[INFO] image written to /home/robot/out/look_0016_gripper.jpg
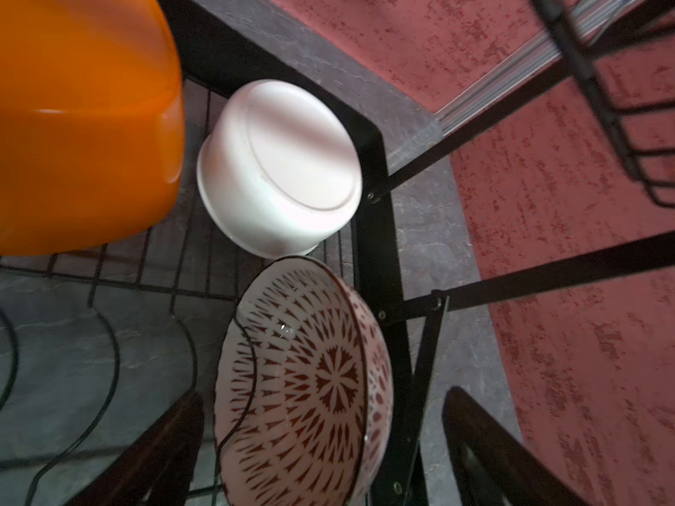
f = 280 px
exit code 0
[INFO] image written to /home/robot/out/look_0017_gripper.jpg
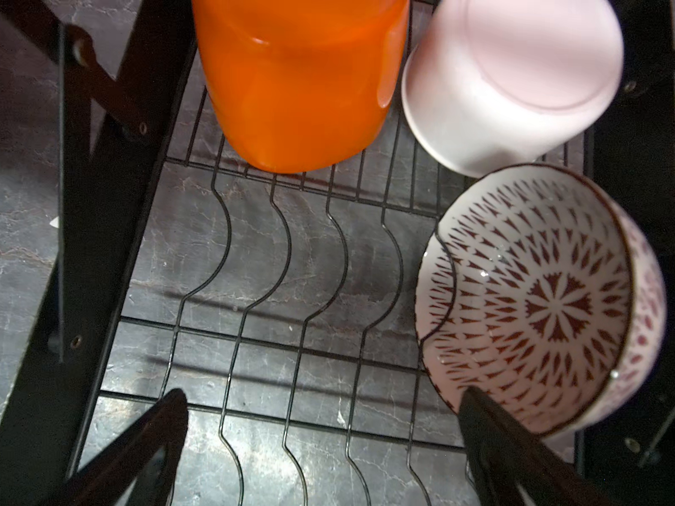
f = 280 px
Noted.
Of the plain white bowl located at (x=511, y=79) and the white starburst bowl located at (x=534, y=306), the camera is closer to the plain white bowl.
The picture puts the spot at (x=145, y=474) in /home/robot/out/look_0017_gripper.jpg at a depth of 0.079 m.
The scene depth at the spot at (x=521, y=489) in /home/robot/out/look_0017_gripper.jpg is 0.072 m.
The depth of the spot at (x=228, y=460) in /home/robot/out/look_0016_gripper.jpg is 0.148 m.
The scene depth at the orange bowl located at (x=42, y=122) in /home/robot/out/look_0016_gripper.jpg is 0.076 m.
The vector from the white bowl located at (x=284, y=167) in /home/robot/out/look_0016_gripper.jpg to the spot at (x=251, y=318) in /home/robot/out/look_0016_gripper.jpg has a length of 0.087 m.
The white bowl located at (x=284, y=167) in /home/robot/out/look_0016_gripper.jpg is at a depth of 0.158 m.
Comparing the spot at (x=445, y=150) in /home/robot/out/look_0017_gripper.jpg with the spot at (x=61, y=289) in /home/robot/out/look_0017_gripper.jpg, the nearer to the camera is the spot at (x=61, y=289) in /home/robot/out/look_0017_gripper.jpg.
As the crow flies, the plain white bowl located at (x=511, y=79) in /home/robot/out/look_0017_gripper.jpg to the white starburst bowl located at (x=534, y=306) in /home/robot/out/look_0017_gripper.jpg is 0.112 m.
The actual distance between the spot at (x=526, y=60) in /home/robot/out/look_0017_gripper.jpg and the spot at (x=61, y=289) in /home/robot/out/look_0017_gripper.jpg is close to 0.236 m.
